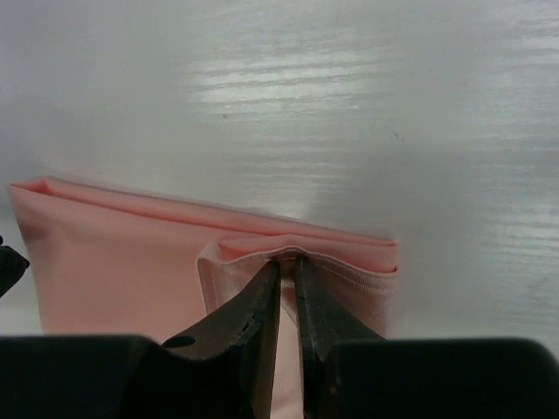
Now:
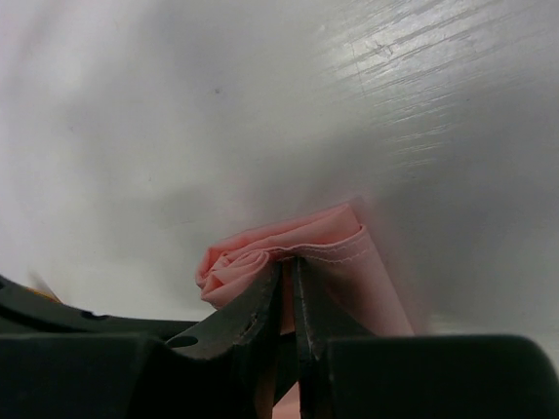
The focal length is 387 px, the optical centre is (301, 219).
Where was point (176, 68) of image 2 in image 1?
[185, 80]
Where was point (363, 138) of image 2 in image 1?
[356, 197]
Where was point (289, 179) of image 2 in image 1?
[273, 213]
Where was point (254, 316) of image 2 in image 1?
on the gripper
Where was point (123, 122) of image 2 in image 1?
[90, 107]
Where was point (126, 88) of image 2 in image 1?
[111, 76]
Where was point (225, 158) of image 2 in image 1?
[210, 177]
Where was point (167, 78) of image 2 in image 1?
[170, 85]
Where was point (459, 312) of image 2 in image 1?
hidden
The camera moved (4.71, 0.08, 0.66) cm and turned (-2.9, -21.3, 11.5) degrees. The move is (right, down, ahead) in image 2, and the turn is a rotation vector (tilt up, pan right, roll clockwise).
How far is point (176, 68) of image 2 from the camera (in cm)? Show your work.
Same point in image 1: (185, 80)
Lens distortion: small
Corrected for the turn = (185, 80) rotated by (2.9, 21.3, -11.5) degrees = (304, 76)
Parallax in x = 304 - 176 = 128 px
Pixels from centre = 304 - 301 = 3 px
Depth = (focal length * move right - pixels from centre * move ahead) / parallax = (387 * 4.71 - 3 * 0.66) / 128 = (1822.77 - 1.98) / 128 = 1820.79 / 128 = 14.2 cm
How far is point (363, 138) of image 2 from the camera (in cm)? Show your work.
Same point in image 1: (356, 197)
Lens distortion: small
Corrected for the turn = (356, 197) rotated by (2.9, 21.3, -11.5) degrees = (510, 145)
Parallax in x = 510 - 363 = 147 px
Pixels from centre = 510 - 301 = 209 px
Depth = (focal length * move right - pixels from centre * move ahead) / parallax = (387 * 4.71 - 209 * 0.66) / 147 = (1822.77 - 137.94) / 147 = 1684.83 / 147 = 11.5 cm
